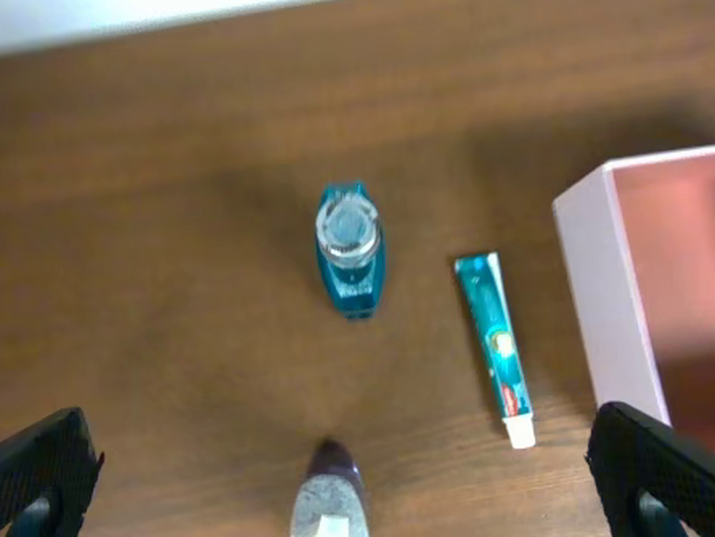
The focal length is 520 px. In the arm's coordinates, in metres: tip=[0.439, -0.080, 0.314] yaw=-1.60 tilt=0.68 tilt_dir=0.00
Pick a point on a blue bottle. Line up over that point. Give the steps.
Blue bottle: pixel (349, 230)
Going straight down, the gripper lands at: (357, 382)
Error right in the picture: about -0.003 m
Error up in the picture: about 0.076 m
Picture right, in the arm's axes = (cos(yaw), sin(yaw)) = (cos(-1.60), sin(-1.60)) = (-0.029, -1.000)
Picture up, in the arm's axes = (-sin(yaw), cos(yaw)) = (1.000, -0.029)
Move = error right * picture right + error up * picture up = -0.003 * (-0.029, -1.000) + 0.076 * (1.000, -0.029) = (0.076, 0.001) m
Target = tip + move = (0.439, -0.080) + (0.076, 0.001) = (0.515, -0.079) m
Distance to move = sqrt(0.076^2 + 0.001^2) = 0.076 m
Lined up already (within 0.02 m)? 0.076 >= 0.02, so no
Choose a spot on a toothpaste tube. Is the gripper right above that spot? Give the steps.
Toothpaste tube: pixel (478, 269)
Going straight down, the gripper lands at: (357, 382)
Error right in the picture: about 0.094 m
Error up in the picture: about 0.089 m
Picture right, in the arm's axes = (cos(yaw), sin(yaw)) = (cos(-1.60), sin(-1.60)) = (-0.029, -1.000)
Picture up, in the arm's axes = (-sin(yaw), cos(yaw)) = (1.000, -0.029)
Move = error right * picture right + error up * picture up = 0.094 * (-0.029, -1.000) + 0.089 * (1.000, -0.029) = (0.086, -0.097) m
Target = tip + move = (0.439, -0.080) + (0.086, -0.097) = (0.525, -0.177) m
Distance to move = sqrt(0.086^2 + (-0.097)^2) = 0.130 m
Lined up (within 0.02 m)? 0.130 >= 0.02, so no
